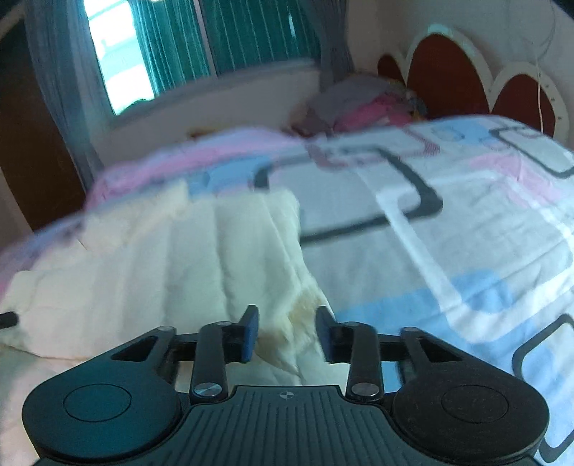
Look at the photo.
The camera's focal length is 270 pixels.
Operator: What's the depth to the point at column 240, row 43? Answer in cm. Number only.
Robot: 133.4
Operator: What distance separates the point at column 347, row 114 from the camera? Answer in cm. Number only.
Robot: 115.2
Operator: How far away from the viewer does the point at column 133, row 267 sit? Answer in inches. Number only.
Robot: 11.3
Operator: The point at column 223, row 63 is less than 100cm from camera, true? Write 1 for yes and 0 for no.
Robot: 0
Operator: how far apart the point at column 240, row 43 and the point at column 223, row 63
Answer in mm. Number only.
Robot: 177
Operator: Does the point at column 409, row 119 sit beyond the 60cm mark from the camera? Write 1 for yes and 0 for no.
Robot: 1
